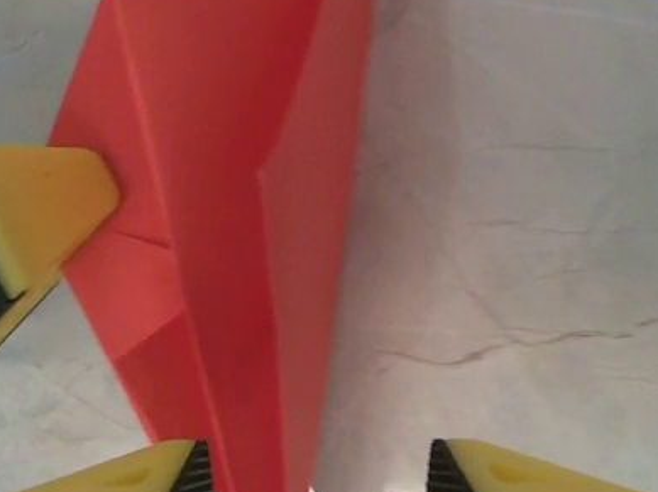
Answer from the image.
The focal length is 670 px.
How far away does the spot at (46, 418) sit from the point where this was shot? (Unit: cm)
22.5

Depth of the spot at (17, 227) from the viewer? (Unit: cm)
13.7

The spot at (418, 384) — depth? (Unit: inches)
6.4

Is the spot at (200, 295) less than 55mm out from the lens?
Nope

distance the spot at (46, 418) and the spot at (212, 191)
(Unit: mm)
140

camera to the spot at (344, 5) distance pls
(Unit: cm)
14.1

